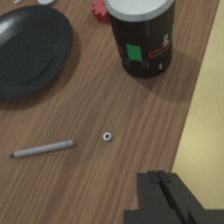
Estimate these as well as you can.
I want to know how far the can located at (143, 19) is from the camera. I need it in mm. Just the number.
Answer:
206
I'm trying to tell which is farther from the camera, the pen located at (43, 149) or the plate located at (19, 53).
Answer:
plate
depth check: the spot at (6, 122) vs the nut located at (109, 138), which is farther
Answer:
spot at (6, 122)
How far off is the gear located at (100, 9) from whoever took this picture? I need it in mm. Just the number.
Answer:
353
Nearer to camera: the spot at (217, 118), or the spot at (120, 158)?
Answer:
spot at (120, 158)
